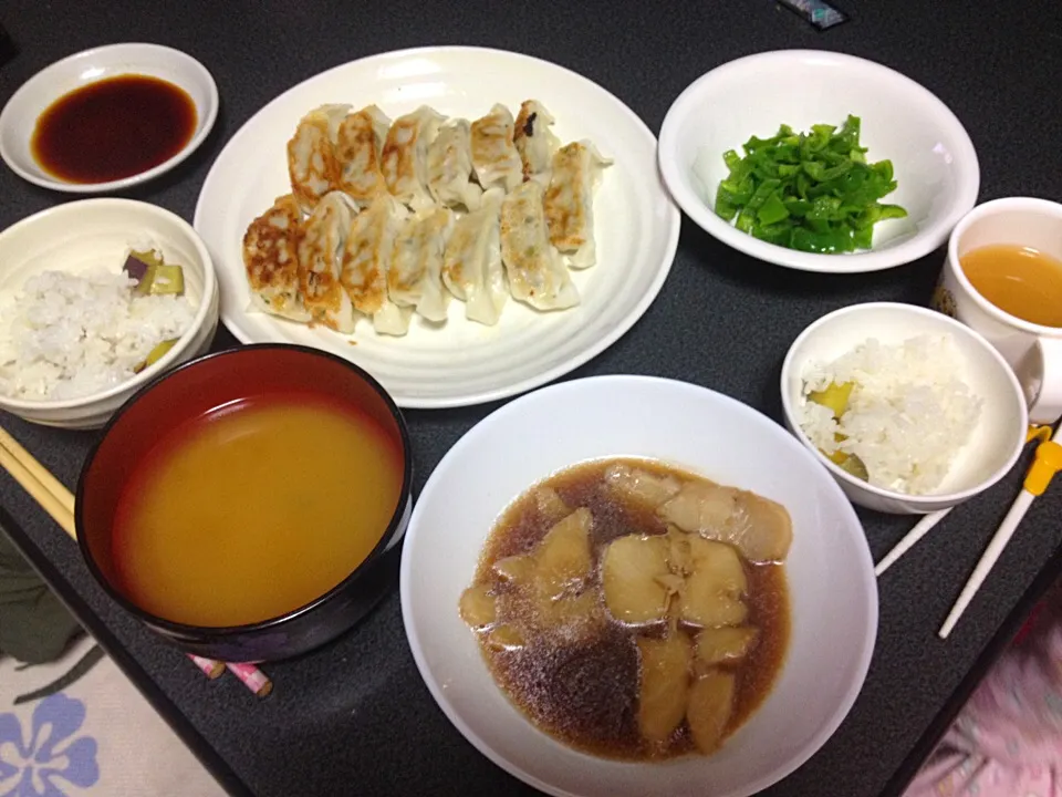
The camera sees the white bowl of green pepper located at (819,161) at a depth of 60.5 cm.
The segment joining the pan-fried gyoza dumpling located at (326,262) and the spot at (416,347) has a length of 6.7 cm.
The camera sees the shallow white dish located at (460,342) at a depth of 58.8 cm.
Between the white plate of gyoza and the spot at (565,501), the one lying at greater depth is the white plate of gyoza.
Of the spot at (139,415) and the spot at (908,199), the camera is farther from the spot at (908,199).
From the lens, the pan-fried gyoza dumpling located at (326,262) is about 59.5 cm away.
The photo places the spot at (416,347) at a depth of 58.9 cm.
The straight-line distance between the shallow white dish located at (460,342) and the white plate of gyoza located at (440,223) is 7.6 cm.
